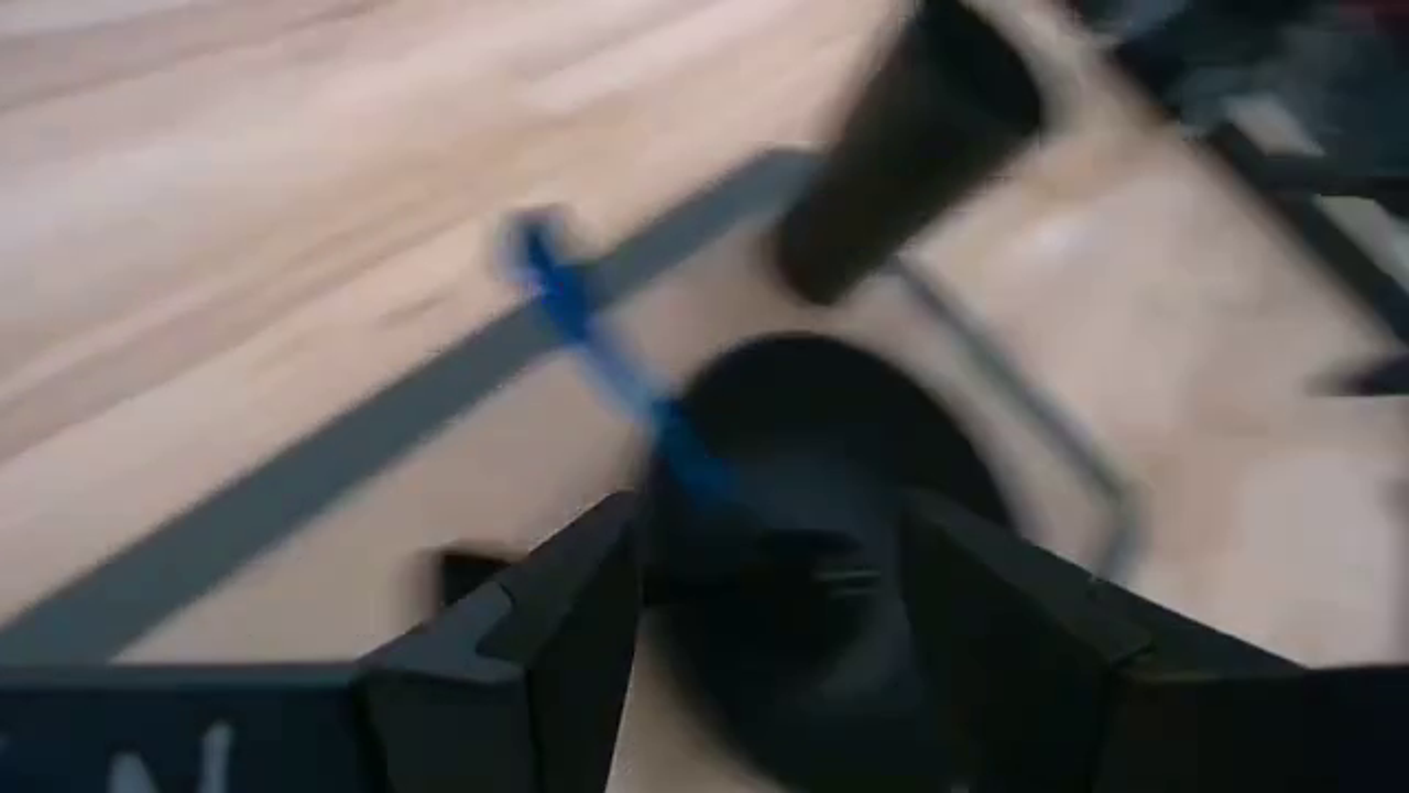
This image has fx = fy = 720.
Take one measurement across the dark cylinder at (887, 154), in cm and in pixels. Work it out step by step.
Actual span ≈ 5.2 cm
Edge pixels: (845, 119), (947, 204)
Span in pixels = √((947 − 845)² + (204 − 119)²) = 133 px
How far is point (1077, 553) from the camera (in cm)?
35.6
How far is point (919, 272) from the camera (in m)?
0.40
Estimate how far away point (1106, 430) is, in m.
0.40
